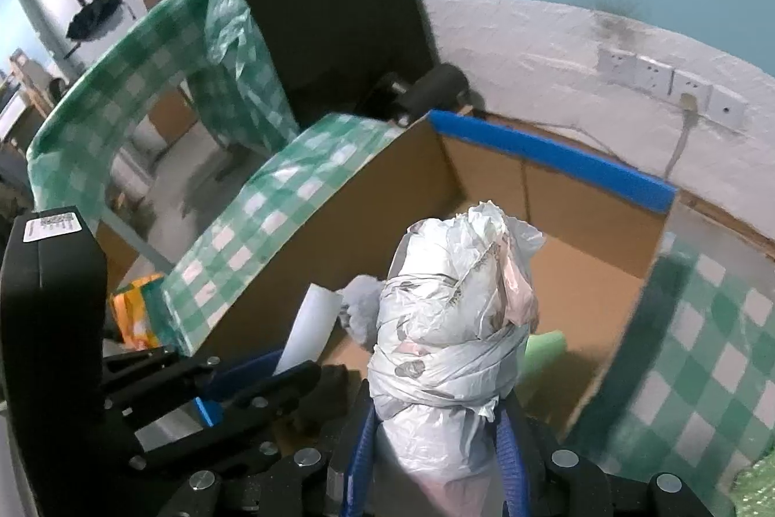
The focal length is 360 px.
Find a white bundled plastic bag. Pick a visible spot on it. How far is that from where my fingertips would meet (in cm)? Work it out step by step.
Where the fingertips would meet: at (438, 399), depth ≈ 12.9 cm
White bundled plastic bag: at (458, 303), depth ≈ 9.2 cm
Ahead = object depth - fingertip depth = 9.2 - 12.9 = -3.7 cm
Right of the fingertips ≈ 0.5 cm
Down from the fingertips ≈ -3.6 cm
Distance = √(ahead² + right² + down²) = √((-3.7)² + 0.5² + (-3.6)²) = 5.2 cm
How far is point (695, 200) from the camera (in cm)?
67.8
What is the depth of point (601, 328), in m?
0.267
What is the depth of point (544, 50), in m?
0.660
